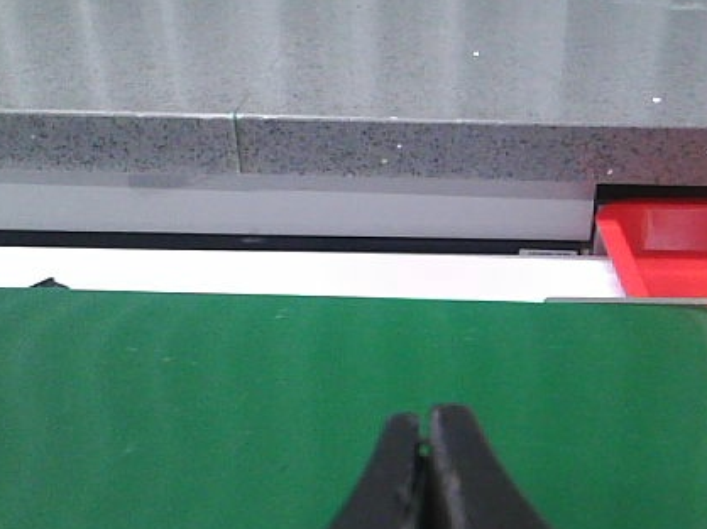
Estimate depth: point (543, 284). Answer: About 20.1 inches.
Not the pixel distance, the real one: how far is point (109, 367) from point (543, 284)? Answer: About 11.0 inches.
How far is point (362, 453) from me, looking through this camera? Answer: About 10.9 inches.
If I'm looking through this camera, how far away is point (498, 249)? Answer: About 21.8 inches.
